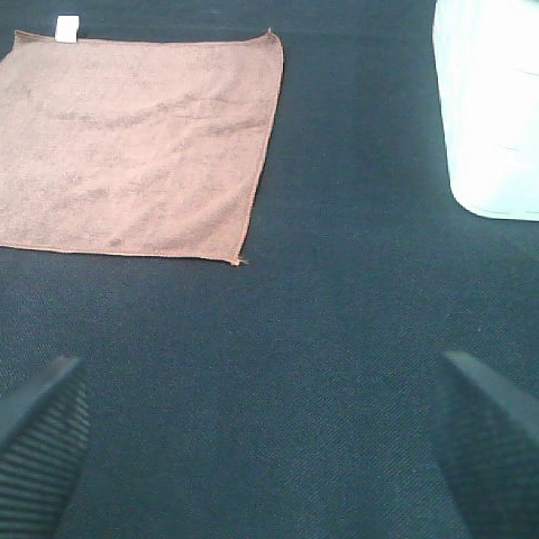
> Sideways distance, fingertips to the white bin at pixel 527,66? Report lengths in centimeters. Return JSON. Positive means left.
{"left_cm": -17.5}
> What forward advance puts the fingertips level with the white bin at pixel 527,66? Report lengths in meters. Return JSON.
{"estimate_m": 0.267}
